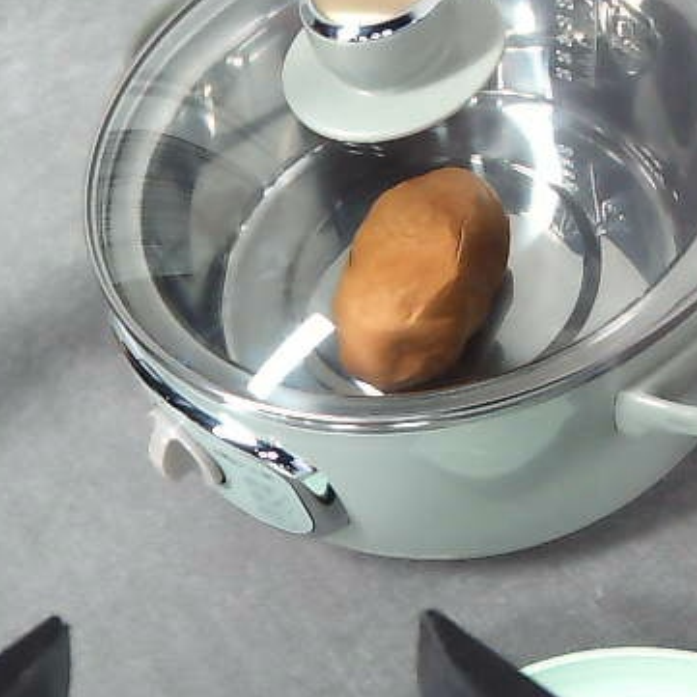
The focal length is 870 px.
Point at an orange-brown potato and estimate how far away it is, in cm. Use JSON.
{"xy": [431, 244], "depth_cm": 31.8}
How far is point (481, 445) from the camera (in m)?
0.262
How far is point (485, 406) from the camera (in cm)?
24.9
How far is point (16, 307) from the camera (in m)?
0.511
